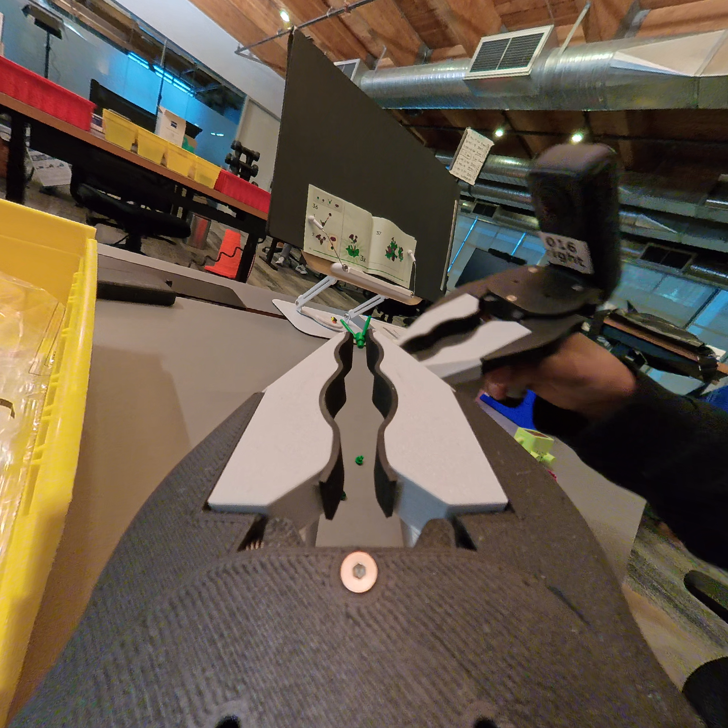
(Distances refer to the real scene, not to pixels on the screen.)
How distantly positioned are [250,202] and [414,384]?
72.29 inches

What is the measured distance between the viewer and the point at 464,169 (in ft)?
7.755

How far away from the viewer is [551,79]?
8.064 ft

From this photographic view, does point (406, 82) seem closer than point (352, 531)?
No

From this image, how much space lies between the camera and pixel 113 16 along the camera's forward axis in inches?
178.38

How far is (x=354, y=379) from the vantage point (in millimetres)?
483

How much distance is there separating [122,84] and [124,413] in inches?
280.18

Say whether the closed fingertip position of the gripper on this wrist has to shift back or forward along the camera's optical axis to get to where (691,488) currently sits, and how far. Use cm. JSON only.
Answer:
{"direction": "forward", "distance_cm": 8.2}

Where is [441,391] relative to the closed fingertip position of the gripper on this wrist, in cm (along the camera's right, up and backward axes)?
(2.4, -2.3, 5.7)

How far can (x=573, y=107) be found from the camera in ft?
8.481

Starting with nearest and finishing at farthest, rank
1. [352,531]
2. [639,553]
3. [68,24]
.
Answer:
[352,531]
[639,553]
[68,24]

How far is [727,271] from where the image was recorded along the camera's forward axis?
463.9 cm

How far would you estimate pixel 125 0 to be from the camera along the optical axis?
4.361 metres

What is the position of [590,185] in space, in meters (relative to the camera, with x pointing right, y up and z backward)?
(0.123, 0.097, -0.167)

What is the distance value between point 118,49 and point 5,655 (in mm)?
7546

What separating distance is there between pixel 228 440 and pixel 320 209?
0.488 m

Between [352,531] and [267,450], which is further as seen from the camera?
[352,531]

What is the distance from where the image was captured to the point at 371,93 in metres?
4.108

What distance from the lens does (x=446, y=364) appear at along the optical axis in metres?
0.198

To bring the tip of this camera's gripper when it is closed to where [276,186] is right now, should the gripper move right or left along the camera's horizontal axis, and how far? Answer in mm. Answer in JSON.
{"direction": "left", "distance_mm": 125}

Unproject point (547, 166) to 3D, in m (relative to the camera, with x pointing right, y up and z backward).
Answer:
(0.107, 0.116, -0.179)

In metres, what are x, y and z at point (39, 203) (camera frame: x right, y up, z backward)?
(-2.668, 1.321, -2.513)

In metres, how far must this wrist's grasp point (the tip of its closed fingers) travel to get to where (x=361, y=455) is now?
0.187

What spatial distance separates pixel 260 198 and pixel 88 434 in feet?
5.673

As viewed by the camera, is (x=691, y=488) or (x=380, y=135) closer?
(x=691, y=488)

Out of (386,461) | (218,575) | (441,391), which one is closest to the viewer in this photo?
(218,575)

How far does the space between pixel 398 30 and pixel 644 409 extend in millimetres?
5502
